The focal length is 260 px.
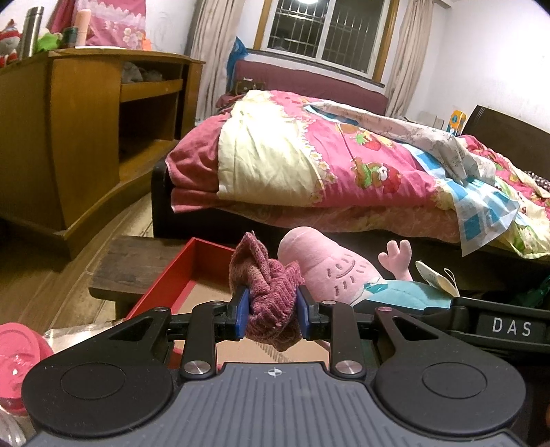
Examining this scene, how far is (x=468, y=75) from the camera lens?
171.0cm

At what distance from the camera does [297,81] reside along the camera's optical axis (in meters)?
2.33

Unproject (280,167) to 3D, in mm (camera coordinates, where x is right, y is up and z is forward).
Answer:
(11, 112, 436)

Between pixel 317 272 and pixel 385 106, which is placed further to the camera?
pixel 385 106

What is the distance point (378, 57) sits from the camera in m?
2.35

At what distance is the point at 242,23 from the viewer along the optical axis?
2090 millimetres

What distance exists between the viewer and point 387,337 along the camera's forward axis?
0.07m

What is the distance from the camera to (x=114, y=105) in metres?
0.66

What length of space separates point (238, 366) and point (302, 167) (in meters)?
0.41

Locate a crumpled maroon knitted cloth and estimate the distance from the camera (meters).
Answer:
[266, 285], 0.133 meters

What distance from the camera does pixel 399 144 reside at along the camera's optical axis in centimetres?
55.0

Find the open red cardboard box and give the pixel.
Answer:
(165, 278)

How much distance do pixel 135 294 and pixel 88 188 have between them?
533 millimetres

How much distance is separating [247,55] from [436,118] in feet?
7.30

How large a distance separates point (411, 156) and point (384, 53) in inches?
108.36

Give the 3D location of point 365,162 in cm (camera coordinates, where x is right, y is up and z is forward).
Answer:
(17.8, 13.7, 46.6)

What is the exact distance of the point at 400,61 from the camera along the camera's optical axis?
2200 mm

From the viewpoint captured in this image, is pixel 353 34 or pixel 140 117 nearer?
pixel 140 117

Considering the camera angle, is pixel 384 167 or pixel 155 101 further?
pixel 155 101
